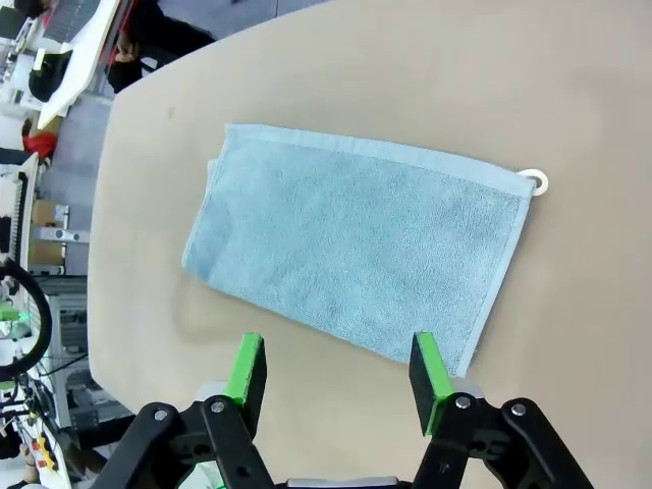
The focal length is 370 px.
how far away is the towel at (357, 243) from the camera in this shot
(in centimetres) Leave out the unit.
33.4
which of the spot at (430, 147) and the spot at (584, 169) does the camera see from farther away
spot at (430, 147)
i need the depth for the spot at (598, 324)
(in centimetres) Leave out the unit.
22.2
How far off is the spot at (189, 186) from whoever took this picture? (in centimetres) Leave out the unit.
46.7
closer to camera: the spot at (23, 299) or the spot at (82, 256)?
spot at (23, 299)
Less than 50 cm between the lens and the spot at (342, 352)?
yes
